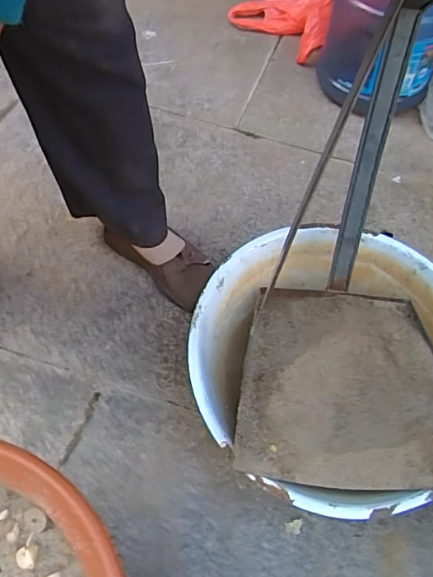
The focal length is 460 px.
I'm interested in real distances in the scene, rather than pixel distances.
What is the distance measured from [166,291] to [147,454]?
25.7 cm

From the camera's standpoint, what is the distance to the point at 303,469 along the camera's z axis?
0.51m

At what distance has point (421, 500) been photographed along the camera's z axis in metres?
0.49

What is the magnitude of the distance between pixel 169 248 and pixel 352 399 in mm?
372

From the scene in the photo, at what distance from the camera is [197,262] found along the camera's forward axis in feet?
2.51

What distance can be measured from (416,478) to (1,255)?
72.8 cm

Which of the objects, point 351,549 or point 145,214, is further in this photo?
point 145,214

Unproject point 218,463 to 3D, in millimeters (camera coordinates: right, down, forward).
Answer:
(5, 239, 631)

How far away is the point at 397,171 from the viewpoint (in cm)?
99.1

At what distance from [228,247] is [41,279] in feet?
1.06

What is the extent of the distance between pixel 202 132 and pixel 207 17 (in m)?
0.48

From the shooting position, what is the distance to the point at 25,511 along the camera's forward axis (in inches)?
15.63

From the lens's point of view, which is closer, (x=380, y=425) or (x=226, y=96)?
(x=380, y=425)

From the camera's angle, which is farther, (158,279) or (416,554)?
(158,279)

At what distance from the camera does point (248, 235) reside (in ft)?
2.82

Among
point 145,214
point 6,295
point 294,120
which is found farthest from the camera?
point 294,120

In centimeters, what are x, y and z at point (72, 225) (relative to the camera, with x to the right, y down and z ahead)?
(-25.7, -11.4, 86.4)

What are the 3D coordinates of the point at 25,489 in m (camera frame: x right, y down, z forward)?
(-0.156, 0.165, 0.395)

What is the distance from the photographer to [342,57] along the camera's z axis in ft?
3.43

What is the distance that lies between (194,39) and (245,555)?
1186mm

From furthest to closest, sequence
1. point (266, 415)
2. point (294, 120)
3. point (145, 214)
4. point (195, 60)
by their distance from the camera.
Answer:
point (195, 60), point (294, 120), point (145, 214), point (266, 415)

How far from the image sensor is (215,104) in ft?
3.54

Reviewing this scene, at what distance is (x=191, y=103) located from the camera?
108.3 centimetres
